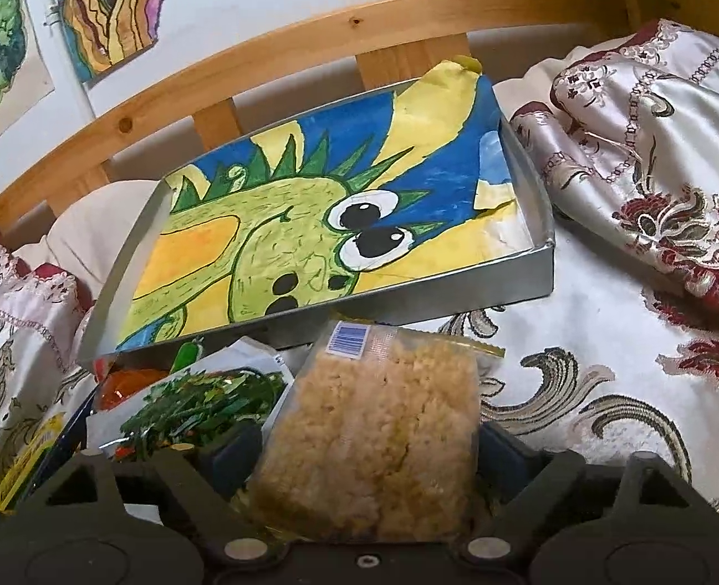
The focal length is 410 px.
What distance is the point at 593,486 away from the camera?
0.07 meters

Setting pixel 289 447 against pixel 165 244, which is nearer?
pixel 289 447

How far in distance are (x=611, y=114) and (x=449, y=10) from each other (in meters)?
0.23

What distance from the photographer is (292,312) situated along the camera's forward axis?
0.704 ft

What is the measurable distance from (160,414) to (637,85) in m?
0.31

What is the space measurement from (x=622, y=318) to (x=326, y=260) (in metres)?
0.19

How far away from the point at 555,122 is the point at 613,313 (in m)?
0.14

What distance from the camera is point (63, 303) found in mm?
351

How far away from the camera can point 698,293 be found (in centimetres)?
12.8

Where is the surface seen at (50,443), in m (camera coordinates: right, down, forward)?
(-0.218, 0.099, 0.216)

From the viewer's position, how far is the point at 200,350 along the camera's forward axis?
22.5 cm

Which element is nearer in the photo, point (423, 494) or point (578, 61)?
point (423, 494)

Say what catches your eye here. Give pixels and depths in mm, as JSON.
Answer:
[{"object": "green dinosaur drawing", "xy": [309, 213], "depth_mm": 324}, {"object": "bed", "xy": [613, 336], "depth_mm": 158}, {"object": "wooden headboard", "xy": [309, 30], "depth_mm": 360}, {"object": "puffed-rice bar pack", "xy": [375, 435], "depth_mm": 138}]

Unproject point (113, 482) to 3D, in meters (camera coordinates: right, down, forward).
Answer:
(-0.050, 0.037, 0.067)

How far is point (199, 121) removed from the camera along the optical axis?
0.41 m

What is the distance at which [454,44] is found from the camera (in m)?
0.36

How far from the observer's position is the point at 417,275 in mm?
240

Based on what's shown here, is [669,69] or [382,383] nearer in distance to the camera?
[382,383]
